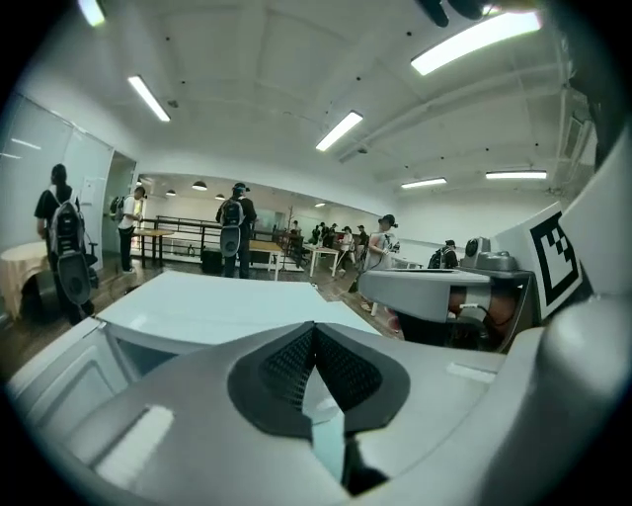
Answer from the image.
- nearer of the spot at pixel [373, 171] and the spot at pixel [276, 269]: The spot at pixel [276, 269]
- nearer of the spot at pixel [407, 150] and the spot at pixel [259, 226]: The spot at pixel [407, 150]
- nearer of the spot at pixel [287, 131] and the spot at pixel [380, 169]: The spot at pixel [287, 131]
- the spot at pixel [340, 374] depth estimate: 0.07 metres
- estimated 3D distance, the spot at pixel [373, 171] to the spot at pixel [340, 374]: 5.13 metres
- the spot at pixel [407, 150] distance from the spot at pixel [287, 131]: 2.85 metres
